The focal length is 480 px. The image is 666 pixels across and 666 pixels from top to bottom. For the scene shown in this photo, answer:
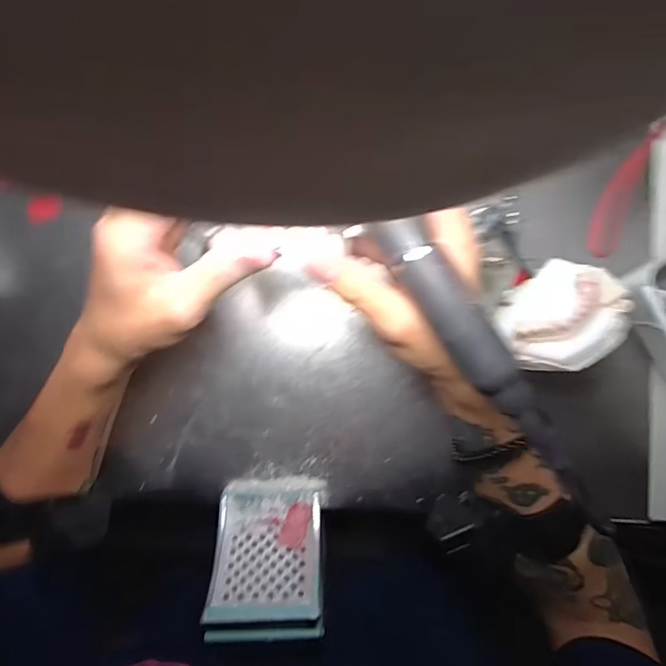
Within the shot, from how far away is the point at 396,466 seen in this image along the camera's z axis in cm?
36.7

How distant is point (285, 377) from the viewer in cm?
37.0

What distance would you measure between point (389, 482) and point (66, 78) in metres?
0.487

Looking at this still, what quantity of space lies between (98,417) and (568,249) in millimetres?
355

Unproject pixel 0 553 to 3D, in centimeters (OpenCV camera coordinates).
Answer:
(-21.9, 14.5, 31.5)

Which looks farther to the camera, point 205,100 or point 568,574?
point 205,100

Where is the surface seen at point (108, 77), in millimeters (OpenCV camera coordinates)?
(-240, -272, 510)

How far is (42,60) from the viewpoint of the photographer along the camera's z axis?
0.446 m

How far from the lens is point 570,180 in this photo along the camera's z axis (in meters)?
0.380

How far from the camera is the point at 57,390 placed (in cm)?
27.3

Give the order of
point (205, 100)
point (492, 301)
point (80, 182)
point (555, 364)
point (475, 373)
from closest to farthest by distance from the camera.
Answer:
1. point (475, 373)
2. point (555, 364)
3. point (492, 301)
4. point (80, 182)
5. point (205, 100)

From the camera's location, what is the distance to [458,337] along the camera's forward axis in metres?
0.225

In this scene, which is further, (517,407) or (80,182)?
(80,182)

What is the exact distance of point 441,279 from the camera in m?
0.225

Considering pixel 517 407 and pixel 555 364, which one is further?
pixel 555 364

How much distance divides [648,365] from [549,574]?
17.7cm

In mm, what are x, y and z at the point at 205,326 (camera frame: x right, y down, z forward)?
(-97, -5, 366)

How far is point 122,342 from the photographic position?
24.8cm

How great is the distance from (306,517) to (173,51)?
533mm

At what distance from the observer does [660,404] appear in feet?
1.203

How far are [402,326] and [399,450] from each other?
15.5 centimetres

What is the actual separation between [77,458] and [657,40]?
69.9 cm

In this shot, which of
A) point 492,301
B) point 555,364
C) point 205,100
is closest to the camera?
point 555,364
